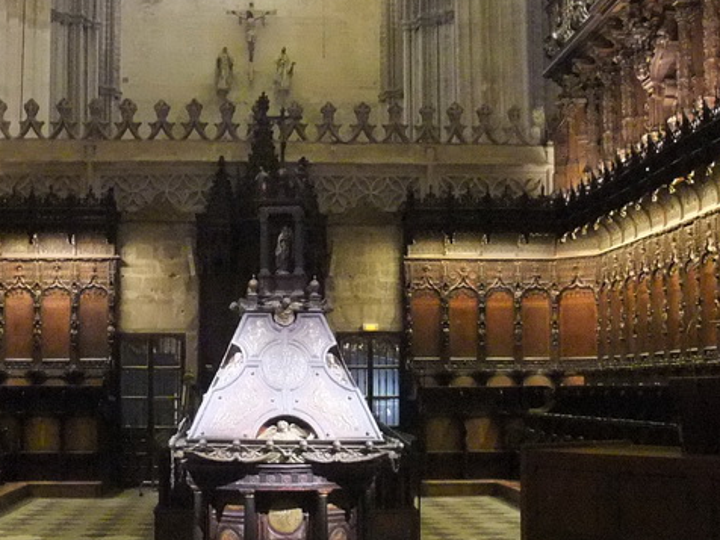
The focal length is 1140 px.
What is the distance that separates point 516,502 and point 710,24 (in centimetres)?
619

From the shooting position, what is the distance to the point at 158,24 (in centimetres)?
3787

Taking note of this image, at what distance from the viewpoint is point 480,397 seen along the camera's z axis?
17.4m

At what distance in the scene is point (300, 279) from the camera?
349 inches

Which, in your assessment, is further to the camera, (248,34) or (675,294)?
(248,34)

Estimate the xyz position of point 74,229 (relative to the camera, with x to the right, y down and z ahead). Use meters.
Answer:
(-4.43, -0.64, 17.40)

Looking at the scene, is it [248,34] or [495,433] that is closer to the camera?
[495,433]

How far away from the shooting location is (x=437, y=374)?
699 inches

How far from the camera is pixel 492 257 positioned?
18.1 m

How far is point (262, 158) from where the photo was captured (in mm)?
15991

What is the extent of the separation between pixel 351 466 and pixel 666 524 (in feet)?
9.97

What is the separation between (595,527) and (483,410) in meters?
13.5

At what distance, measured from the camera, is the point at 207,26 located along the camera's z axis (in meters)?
37.9

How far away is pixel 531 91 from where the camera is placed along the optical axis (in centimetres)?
2414

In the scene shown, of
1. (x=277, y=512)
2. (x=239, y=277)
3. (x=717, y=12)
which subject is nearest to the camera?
(x=277, y=512)

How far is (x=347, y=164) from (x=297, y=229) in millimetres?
8102

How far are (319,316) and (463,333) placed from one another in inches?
428

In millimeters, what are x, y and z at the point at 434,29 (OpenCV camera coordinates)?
(2048, -6672, 31908)

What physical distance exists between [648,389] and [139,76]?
3012 centimetres

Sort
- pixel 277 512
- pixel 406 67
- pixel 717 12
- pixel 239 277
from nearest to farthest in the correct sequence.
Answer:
pixel 277 512 < pixel 717 12 < pixel 239 277 < pixel 406 67

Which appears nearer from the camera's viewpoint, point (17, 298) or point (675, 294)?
point (675, 294)

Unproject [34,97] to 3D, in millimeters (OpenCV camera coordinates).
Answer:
(-6726, -3558, 23091)

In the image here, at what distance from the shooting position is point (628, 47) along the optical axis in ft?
53.0
